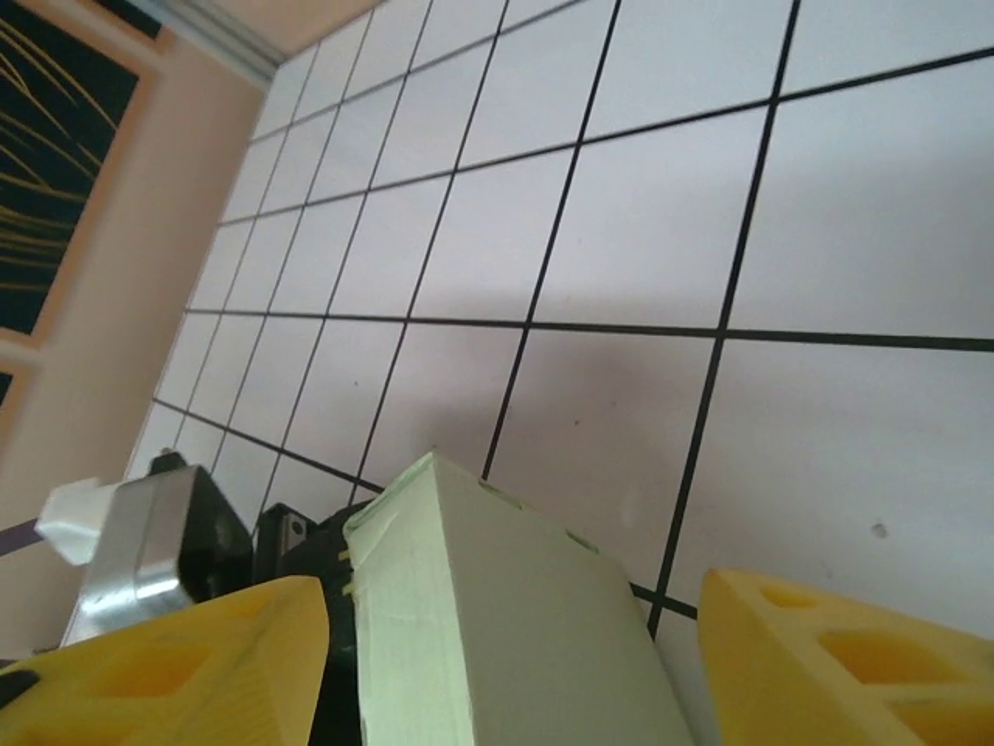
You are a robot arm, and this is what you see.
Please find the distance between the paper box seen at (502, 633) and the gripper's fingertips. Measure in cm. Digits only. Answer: 5.9
